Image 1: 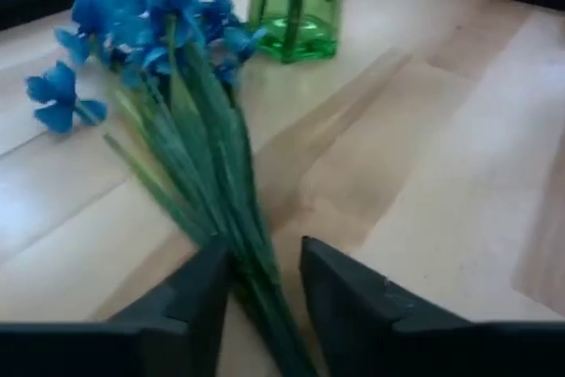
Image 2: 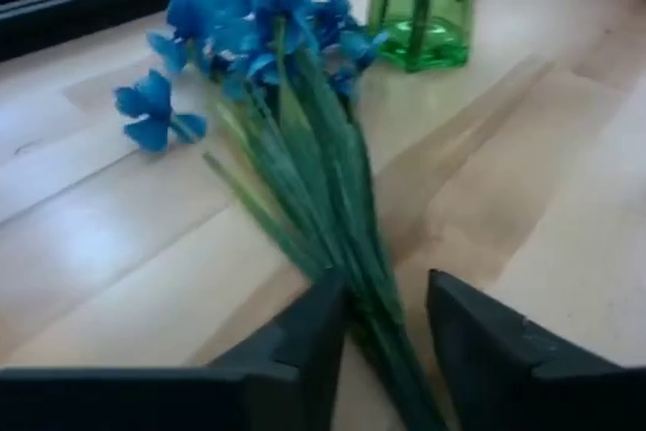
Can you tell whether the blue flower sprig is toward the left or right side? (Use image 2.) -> left
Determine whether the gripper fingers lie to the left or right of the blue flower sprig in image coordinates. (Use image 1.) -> right
